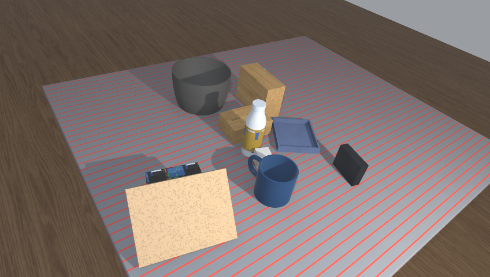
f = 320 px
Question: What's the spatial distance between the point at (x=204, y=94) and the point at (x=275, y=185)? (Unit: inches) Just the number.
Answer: 12.9

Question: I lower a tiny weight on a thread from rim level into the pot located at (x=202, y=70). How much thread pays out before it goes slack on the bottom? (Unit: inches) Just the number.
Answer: 3.7

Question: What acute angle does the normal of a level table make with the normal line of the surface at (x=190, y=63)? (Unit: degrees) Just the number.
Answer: 88

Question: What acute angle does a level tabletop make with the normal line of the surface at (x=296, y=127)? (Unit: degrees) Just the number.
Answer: 90

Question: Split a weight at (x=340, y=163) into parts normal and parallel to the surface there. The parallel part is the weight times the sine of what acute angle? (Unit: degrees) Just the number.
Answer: 90

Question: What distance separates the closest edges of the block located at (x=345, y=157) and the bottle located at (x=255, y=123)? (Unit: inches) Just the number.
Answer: 7.2

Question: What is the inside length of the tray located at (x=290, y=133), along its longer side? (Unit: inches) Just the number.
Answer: 4.5

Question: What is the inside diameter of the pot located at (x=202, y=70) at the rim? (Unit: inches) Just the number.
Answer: 6.1

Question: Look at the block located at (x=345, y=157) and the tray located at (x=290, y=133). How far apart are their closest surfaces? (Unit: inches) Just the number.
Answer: 1.7

